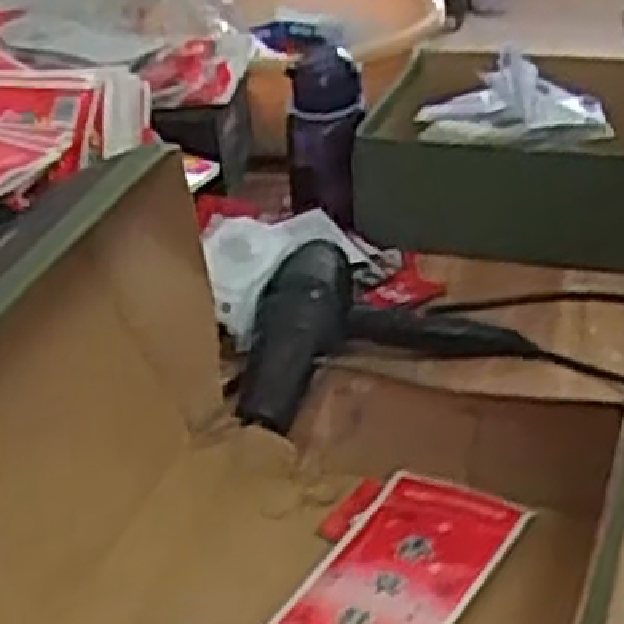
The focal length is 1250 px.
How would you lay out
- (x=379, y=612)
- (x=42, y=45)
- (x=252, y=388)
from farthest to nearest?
(x=42, y=45)
(x=252, y=388)
(x=379, y=612)

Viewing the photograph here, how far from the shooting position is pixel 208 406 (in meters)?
1.11

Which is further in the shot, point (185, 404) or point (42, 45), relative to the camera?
point (42, 45)

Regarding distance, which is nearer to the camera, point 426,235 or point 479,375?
point 479,375

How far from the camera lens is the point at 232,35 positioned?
162.5cm

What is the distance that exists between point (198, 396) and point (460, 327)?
267 mm

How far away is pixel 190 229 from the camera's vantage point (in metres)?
1.04

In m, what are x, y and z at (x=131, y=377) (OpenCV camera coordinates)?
(-0.141, 0.051, 0.967)

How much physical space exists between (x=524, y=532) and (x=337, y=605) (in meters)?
0.16

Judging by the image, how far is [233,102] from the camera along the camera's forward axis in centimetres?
139.3

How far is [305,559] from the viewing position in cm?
96.6

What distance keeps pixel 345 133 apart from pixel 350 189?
6.0 centimetres

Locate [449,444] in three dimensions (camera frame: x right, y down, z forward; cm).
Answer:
(10.6, 10.3, 96.8)

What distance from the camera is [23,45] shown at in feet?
4.99

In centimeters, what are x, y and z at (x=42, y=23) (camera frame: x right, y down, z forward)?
(-33.4, -35.7, 154.7)

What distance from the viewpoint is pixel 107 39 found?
4.998ft

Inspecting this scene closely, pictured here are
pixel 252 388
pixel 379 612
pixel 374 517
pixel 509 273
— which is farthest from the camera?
pixel 509 273

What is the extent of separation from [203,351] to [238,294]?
0.11 metres

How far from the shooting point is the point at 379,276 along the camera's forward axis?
4.288ft

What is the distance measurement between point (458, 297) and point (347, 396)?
9.65 inches

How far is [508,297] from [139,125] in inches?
16.16

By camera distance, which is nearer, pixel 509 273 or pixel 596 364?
pixel 596 364

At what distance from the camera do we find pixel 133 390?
0.97 meters
